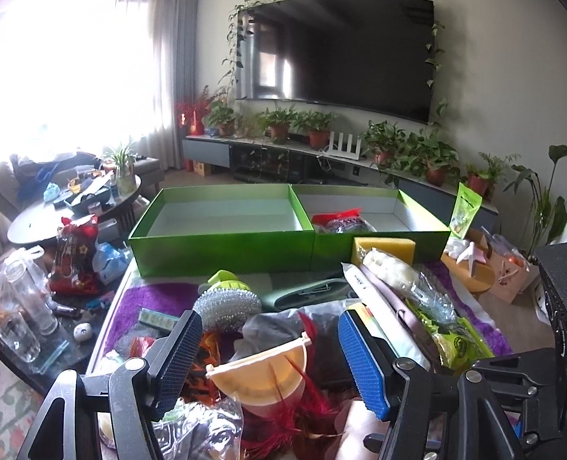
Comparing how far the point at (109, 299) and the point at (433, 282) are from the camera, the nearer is the point at (433, 282).
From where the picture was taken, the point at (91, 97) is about 165.6 cm away.
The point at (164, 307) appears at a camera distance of 29.7 cm.
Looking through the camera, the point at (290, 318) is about 22.4 cm away.
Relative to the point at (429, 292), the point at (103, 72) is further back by 140.4 cm.
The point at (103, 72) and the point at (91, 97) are 28.0 cm apart.
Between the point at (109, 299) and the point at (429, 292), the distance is 67.4 cm.
